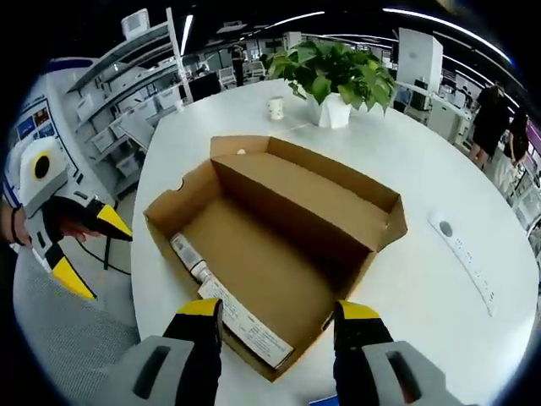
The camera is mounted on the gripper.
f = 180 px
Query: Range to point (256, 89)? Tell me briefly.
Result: 40.3 inches or so.
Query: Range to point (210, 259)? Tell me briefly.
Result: 10.4 inches or so.
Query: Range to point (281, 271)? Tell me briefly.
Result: 9.6 inches or so.
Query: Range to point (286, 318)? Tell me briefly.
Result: 8.0 inches or so.
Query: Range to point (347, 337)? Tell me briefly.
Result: 2.4 inches or so.
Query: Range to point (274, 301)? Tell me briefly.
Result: 8.6 inches or so.
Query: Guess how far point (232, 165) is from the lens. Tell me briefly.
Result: About 10.7 inches.
